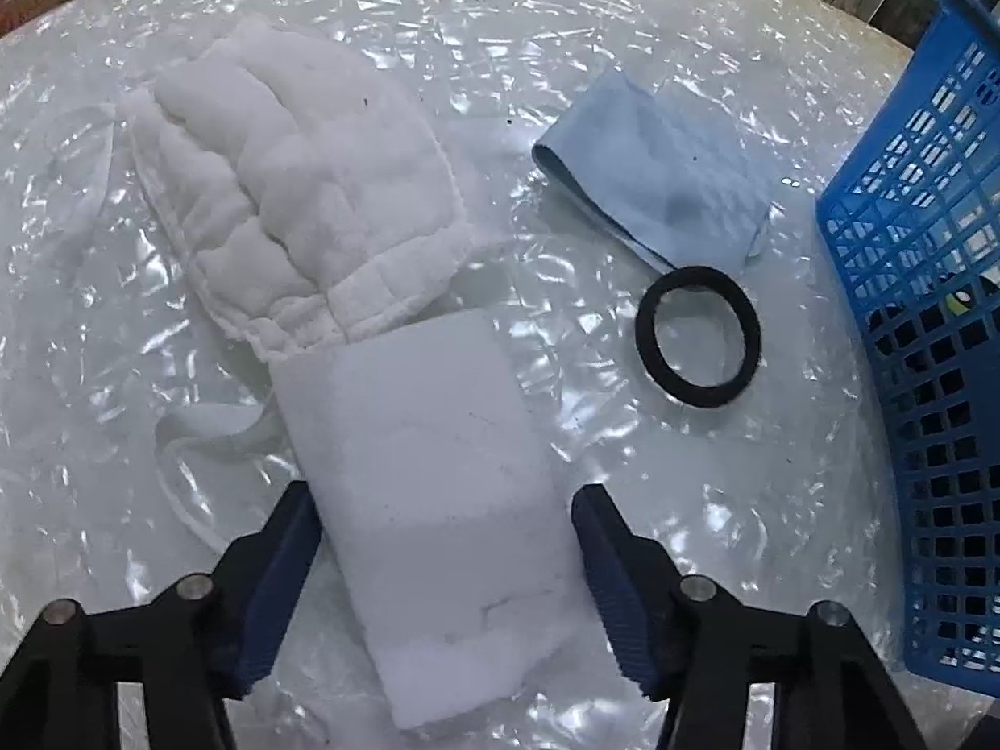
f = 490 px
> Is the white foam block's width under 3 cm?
no
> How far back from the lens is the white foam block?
11.1 cm
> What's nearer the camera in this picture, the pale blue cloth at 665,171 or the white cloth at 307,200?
the white cloth
